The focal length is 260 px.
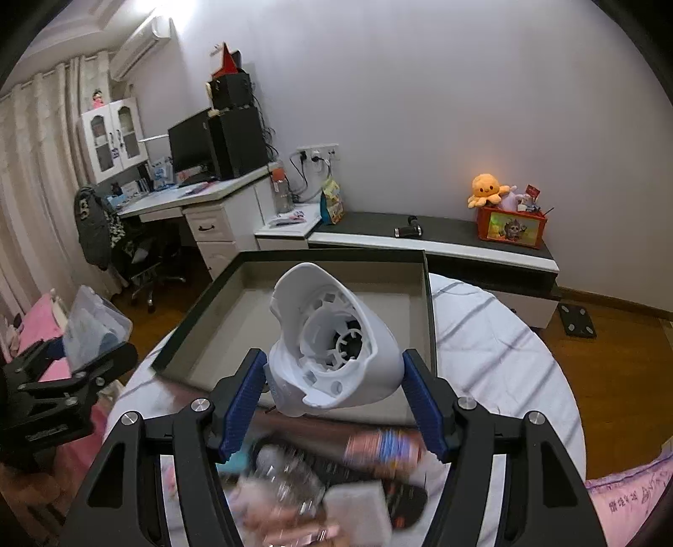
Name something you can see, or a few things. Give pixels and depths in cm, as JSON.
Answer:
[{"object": "white plastic shell", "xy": [332, 358], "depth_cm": 10.9}, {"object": "low cabinet", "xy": [442, 240], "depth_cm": 104.0}, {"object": "orange plush", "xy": [486, 189], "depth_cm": 90.7}, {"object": "striped tablecloth", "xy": [496, 337], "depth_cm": 25.2}, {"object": "open storage box", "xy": [219, 337], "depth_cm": 31.7}]

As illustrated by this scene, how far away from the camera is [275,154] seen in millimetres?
1353

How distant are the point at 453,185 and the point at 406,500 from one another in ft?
4.26

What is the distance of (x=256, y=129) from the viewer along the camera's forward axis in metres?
1.17

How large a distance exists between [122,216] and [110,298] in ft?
3.11

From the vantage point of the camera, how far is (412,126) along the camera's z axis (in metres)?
1.01

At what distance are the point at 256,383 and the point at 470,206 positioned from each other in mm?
1178

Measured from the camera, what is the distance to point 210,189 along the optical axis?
3.536 ft

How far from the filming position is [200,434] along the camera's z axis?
0.06 meters

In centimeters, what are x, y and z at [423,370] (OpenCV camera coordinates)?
(3.6, 3.2, 9.3)

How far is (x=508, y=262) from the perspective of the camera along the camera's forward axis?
2.811ft

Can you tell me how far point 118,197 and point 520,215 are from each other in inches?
109.57

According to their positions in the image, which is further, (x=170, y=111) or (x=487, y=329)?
(x=170, y=111)

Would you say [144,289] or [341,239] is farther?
[144,289]

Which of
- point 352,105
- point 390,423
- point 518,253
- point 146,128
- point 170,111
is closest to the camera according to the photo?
point 390,423

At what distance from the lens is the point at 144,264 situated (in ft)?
4.86

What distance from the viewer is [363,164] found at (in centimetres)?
122.6

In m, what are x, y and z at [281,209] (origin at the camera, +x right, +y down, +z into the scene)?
(-0.285, -0.450, 1.411)
